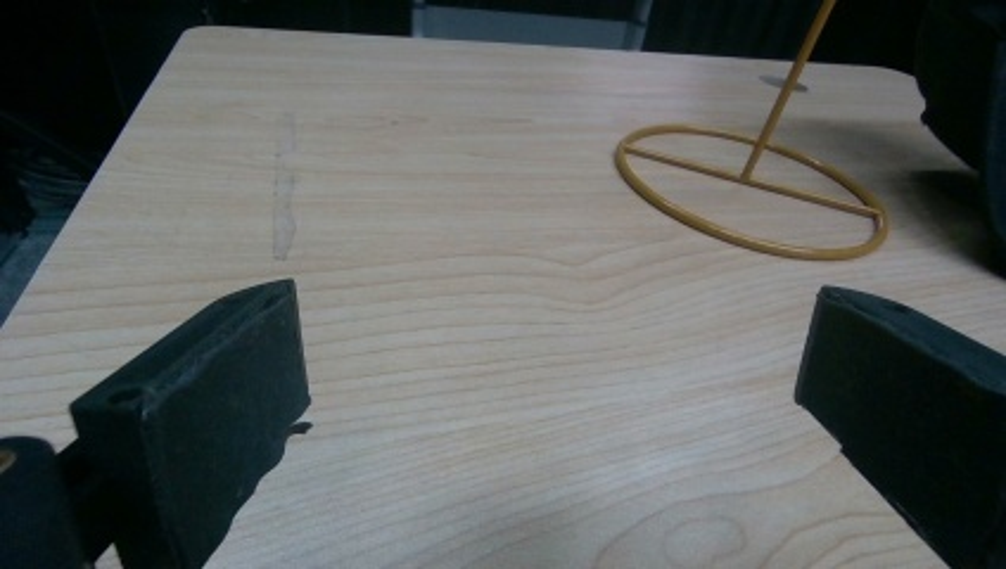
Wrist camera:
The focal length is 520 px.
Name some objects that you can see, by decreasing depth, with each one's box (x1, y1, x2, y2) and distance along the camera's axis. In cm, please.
1. black object: [795, 287, 1006, 567], 8.1 cm
2. black object: [0, 280, 311, 569], 6.6 cm

